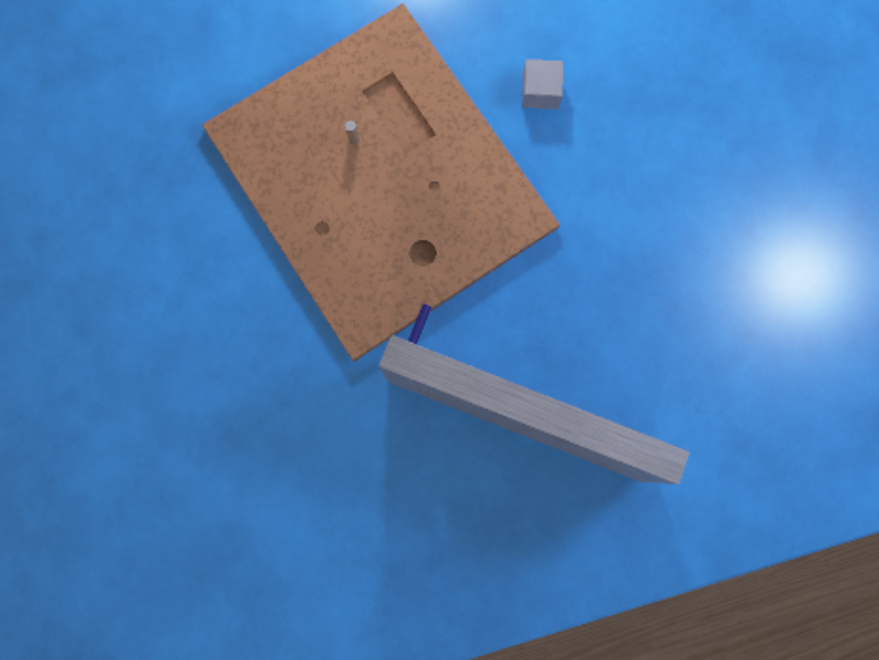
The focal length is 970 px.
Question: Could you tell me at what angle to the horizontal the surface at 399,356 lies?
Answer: 0 degrees

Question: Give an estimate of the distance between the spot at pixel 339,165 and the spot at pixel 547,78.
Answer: 0.171 m

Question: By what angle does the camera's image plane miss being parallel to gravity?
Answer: 82 degrees

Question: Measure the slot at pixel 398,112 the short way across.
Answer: 0.028 m

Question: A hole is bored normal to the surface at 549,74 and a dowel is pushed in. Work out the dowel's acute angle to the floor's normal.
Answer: 0 degrees

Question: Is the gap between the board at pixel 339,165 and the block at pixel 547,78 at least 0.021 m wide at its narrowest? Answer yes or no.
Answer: Yes

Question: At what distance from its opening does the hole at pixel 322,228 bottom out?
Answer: 0.005 m

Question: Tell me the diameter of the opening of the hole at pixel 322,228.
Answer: 0.011 m

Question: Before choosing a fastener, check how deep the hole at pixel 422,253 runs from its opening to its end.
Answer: 0.010 m

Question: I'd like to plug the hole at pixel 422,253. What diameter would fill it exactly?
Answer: 0.020 m

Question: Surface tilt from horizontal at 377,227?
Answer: 0 degrees

